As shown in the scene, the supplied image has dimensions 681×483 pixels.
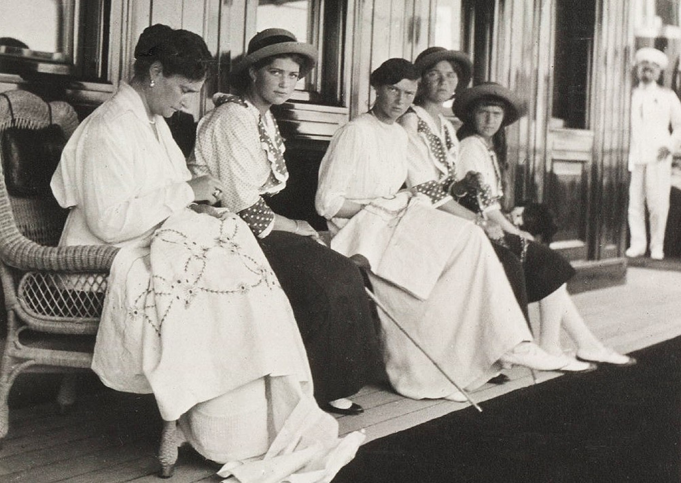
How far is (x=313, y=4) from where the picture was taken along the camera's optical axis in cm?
340

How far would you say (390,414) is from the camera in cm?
268

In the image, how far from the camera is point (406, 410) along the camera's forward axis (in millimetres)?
2744

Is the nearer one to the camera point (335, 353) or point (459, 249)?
point (335, 353)

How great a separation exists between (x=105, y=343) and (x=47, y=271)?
0.29m

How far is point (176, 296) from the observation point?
1.96 m

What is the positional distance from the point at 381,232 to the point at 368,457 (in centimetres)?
104

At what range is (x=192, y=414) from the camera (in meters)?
2.02

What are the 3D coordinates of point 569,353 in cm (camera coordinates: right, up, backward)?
(101, -50, -335)

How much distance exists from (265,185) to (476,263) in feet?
2.92

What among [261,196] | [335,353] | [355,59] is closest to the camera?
[335,353]

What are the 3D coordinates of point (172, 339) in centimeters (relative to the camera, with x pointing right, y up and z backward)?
(-43, -25, -193)

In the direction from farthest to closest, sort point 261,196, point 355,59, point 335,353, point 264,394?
point 355,59 > point 261,196 > point 335,353 > point 264,394

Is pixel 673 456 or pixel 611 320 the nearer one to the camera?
pixel 673 456

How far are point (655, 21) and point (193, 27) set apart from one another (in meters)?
2.03

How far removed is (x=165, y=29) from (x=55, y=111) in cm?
47

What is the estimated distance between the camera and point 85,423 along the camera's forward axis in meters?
2.44

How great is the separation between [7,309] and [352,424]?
1143 mm

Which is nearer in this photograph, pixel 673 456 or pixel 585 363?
pixel 673 456

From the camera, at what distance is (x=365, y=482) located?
196 cm

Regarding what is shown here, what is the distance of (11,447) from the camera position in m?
2.18

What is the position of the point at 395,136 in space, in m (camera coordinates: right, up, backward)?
(0.23, 0.43, -3.11)

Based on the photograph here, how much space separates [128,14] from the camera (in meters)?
2.65
